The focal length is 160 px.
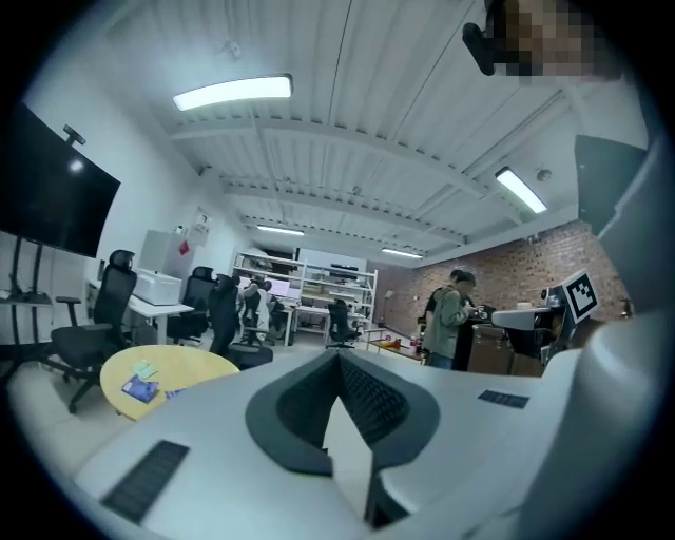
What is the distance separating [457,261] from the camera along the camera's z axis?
4324 mm

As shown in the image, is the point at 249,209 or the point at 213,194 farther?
the point at 249,209

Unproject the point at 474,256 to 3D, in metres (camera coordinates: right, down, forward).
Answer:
(3.807, -0.260, 3.715)

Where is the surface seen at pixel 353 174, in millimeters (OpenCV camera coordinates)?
(255, -1685, 2675)

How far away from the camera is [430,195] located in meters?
2.813

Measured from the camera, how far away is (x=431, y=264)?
5.430 meters

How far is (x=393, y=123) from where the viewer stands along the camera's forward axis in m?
1.566

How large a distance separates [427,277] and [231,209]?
23.055 ft

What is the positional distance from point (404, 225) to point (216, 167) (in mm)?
4658

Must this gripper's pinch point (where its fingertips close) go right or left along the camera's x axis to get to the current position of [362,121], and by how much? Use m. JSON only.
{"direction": "right", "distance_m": 0.282}

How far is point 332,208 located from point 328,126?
6.492 ft

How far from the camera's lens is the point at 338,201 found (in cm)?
365.9

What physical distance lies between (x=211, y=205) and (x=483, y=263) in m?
6.938

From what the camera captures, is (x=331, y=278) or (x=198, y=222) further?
(x=331, y=278)

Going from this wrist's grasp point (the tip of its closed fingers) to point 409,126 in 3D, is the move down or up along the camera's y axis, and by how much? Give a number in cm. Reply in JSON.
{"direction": "up", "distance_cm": 185.0}

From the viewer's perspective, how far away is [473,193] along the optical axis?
6.953 ft

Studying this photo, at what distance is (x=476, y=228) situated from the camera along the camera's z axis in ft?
11.445

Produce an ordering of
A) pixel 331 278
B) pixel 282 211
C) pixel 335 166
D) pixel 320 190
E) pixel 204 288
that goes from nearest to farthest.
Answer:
1. pixel 204 288
2. pixel 335 166
3. pixel 320 190
4. pixel 282 211
5. pixel 331 278

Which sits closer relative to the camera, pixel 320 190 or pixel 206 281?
pixel 206 281

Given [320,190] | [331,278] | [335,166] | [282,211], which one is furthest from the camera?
[331,278]

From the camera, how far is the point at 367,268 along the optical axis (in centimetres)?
627.2

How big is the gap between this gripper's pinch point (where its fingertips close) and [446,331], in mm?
1999

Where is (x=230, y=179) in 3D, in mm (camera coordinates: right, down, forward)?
(-2606, -2057, 3063)

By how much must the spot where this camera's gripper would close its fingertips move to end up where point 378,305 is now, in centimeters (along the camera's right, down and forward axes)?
(173.6, 174.9, 690.7)

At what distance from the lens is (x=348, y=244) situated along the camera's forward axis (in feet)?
18.851

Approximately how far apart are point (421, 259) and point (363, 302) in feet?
9.322

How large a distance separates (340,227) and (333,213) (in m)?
0.900
